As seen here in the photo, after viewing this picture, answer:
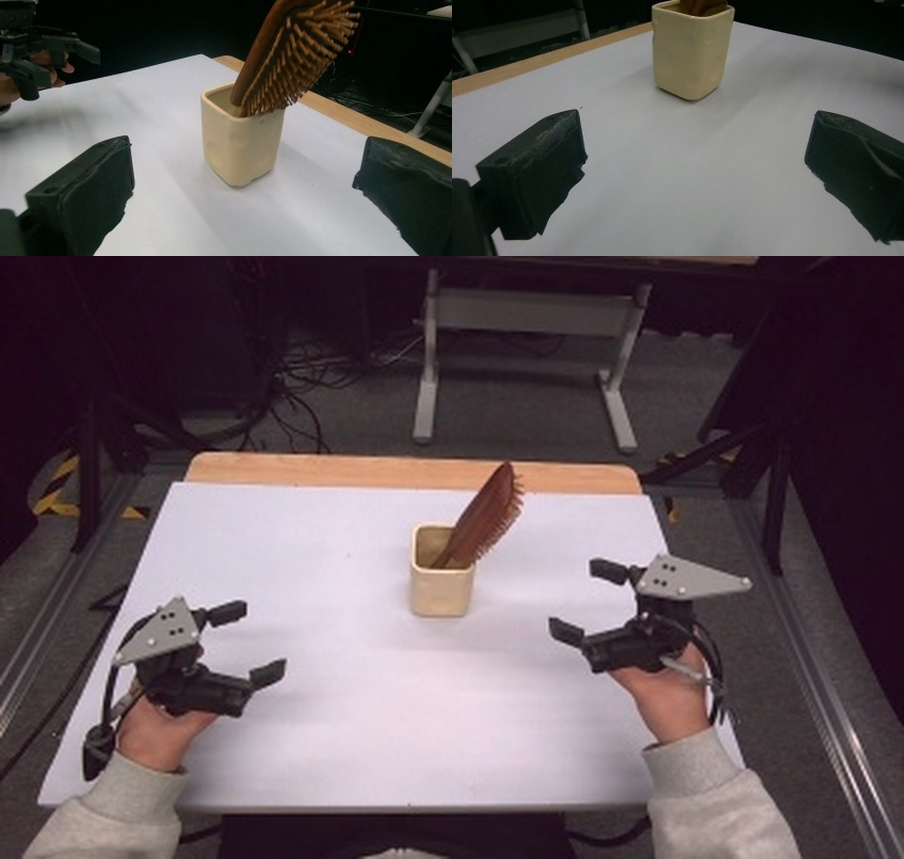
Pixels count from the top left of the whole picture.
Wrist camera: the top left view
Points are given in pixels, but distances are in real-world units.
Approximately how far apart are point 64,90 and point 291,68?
53.2 cm

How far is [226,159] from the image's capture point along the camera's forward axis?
0.271 metres

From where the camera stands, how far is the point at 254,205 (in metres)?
0.280

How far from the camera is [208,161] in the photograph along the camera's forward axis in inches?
12.61

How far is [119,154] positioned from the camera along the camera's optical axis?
3.06 inches

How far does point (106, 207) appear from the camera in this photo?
7.1 cm

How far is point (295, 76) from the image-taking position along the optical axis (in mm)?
193

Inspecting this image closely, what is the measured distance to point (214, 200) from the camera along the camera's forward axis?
0.285 meters

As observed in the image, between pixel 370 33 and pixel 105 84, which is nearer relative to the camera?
pixel 105 84

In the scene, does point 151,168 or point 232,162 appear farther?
point 151,168

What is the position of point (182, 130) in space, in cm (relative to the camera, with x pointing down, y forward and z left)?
(0.5, 40.1, 7.4)

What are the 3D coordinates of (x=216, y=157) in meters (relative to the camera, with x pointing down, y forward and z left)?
(0.037, 0.293, 0.012)

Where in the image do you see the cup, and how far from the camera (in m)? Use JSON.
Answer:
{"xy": [242, 140], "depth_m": 0.248}

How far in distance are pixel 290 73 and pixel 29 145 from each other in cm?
41.2

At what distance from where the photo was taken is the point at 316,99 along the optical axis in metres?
0.521

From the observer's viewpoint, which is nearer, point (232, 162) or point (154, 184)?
point (232, 162)

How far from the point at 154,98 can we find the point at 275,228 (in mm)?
356

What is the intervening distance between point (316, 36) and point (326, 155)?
22.9cm
